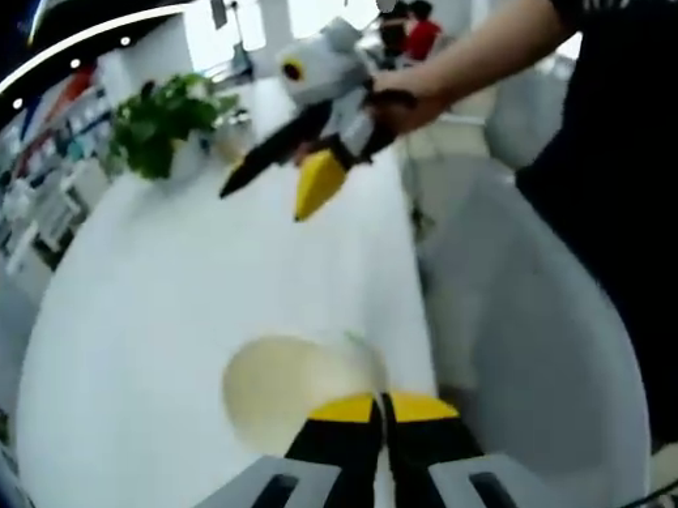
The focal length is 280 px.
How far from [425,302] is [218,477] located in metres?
0.344

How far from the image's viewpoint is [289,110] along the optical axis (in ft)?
3.041

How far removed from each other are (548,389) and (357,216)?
36.9 centimetres

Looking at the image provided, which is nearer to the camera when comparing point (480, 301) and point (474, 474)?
point (474, 474)

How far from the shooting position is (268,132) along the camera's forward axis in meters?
0.794

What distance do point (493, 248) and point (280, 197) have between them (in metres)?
0.404

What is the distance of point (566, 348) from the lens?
0.145m

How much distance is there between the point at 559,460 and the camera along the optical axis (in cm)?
11.4

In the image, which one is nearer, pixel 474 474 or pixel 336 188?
pixel 474 474

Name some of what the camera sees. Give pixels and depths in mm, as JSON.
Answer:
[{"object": "white table", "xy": [163, 306], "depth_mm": 398}]

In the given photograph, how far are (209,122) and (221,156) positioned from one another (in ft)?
0.359

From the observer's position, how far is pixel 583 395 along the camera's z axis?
11.8 cm

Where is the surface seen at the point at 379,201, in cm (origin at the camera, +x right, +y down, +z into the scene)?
(6.9, -9.0, 47.0)

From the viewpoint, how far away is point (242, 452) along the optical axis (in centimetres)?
23.8

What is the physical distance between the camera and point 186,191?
648 millimetres

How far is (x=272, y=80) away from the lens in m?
1.508

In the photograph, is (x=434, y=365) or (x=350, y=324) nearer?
(x=434, y=365)

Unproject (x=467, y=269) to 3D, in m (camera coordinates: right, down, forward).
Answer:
(0.138, 0.016, 0.279)
